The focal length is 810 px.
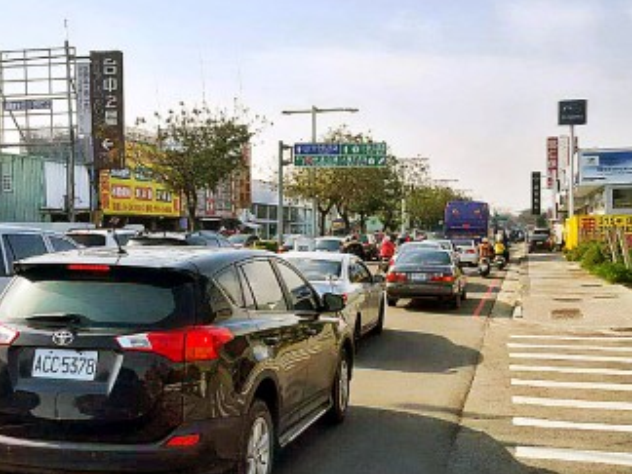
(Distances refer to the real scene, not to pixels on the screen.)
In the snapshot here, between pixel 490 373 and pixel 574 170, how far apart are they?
57789 millimetres

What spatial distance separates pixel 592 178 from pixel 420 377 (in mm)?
51921

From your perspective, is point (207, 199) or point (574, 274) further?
point (207, 199)

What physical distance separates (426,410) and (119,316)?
448cm

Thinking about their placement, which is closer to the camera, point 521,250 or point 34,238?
point 34,238

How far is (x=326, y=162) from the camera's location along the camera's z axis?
39109 millimetres

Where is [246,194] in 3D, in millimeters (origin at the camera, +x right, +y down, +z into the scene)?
(-5021, -3113, 58667)

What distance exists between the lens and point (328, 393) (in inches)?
281

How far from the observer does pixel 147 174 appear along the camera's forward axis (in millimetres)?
39602

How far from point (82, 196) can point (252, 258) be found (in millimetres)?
39353

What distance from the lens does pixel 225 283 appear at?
17.4ft

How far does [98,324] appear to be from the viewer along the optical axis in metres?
4.76

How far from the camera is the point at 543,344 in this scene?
1379 cm

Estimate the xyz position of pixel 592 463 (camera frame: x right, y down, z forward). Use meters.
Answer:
(2.23, 1.82, 6.49)

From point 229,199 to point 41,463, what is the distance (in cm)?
5836

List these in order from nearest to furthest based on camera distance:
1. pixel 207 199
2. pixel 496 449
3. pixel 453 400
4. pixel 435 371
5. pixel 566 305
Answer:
pixel 496 449
pixel 453 400
pixel 435 371
pixel 566 305
pixel 207 199

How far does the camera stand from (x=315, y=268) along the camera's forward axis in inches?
514

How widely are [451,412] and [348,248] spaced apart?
21.4 metres

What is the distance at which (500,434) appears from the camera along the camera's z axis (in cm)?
743

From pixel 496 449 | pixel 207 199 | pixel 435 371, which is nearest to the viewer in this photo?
pixel 496 449

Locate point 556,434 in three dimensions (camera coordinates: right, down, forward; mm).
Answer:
(2236, 1828, 7478)

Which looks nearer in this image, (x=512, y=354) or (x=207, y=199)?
(x=512, y=354)

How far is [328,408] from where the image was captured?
7216mm
